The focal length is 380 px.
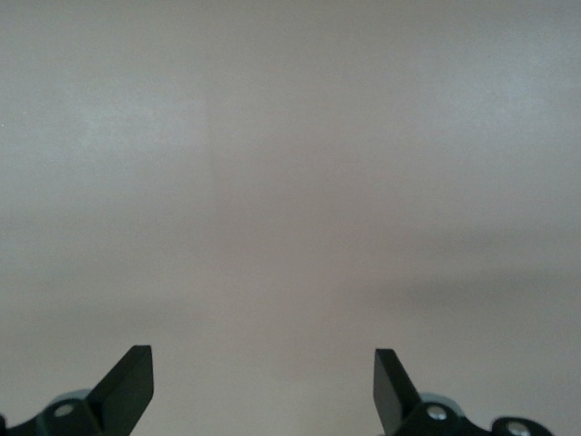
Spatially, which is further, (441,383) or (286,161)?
(441,383)

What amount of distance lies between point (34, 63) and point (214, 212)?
1.063ft

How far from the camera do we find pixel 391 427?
123mm

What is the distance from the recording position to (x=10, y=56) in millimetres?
522

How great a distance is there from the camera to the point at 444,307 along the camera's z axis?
1.798ft

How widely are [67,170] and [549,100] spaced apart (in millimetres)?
679

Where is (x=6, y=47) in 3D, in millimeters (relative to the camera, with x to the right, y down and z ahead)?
(-394, -237, 520)

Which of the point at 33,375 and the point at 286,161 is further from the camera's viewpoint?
the point at 33,375

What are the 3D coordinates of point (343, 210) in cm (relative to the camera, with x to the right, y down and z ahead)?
(7.5, -1.1, 53.5)

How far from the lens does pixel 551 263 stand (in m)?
0.53

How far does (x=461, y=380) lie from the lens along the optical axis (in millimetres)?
561

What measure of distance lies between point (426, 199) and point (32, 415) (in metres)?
0.69

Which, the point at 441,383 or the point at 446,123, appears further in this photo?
the point at 441,383

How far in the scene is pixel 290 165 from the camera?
0.53 meters

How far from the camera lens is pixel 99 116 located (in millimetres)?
530

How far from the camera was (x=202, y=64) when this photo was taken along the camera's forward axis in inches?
20.32

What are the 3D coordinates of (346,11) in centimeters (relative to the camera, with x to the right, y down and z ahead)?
(7.5, -27.6, 50.0)

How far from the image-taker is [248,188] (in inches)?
21.11

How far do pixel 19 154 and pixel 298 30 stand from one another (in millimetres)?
434

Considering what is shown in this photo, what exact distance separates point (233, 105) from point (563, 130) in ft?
1.49

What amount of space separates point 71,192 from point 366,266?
0.44 meters
